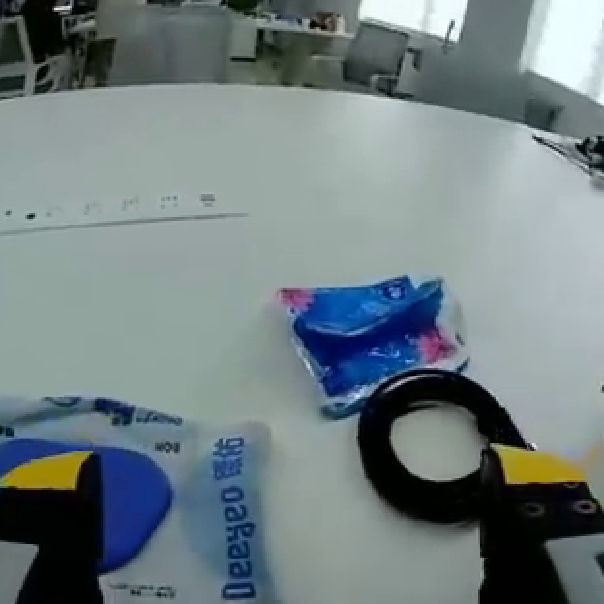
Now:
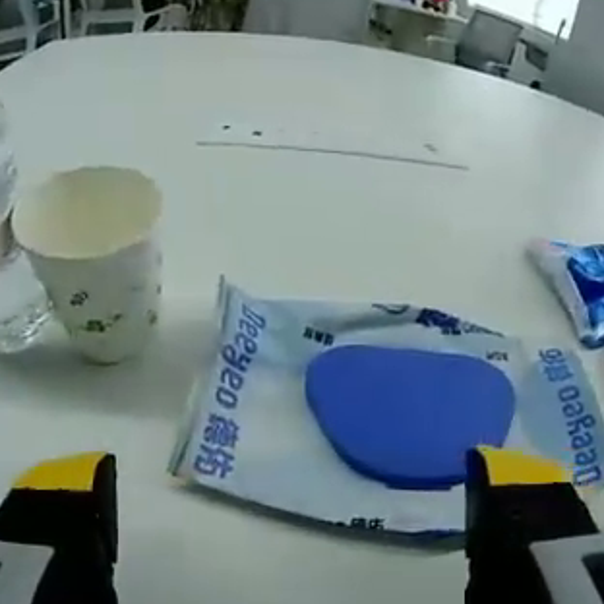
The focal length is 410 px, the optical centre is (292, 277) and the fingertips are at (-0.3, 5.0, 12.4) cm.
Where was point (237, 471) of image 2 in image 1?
out of view
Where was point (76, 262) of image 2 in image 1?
out of view
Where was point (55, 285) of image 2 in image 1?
out of view
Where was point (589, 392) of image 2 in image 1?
[256, 493]
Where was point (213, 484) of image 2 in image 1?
out of view
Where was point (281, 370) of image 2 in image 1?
out of view
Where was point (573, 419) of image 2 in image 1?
[234, 524]
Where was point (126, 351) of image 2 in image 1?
out of view
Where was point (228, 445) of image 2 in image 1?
out of view
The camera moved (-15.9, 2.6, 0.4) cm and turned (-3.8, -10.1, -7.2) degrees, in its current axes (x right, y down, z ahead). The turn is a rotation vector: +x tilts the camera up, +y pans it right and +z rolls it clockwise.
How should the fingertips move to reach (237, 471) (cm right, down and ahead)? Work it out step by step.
Same point in image 1: out of view, so can't triangulate
Depth ≈ 15.4 cm
Right of the camera ≈ -2.3 cm
Down from the camera ≈ 8.0 cm
Offset = (right, down, depth) - fingertips = (-2.3, 8.0, 15.4) - (-0.3, 5.0, 12.4) = (-2.0, 3.0, 3.0) cm
If I closed now, would that point be between the fingertips? no
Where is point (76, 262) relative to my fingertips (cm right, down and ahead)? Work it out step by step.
Same point in image 1: out of view, so can't triangulate
Depth ≈ 13.7 cm
Right of the camera ≈ -8.0 cm
Down from the camera ≈ -0.6 cm
Offset = (right, down, depth) - fingertips = (-8.0, -0.6, 13.7) - (-0.3, 5.0, 12.4) = (-7.7, -5.6, 1.3) cm
If I closed now, would that point be between the fingertips? no
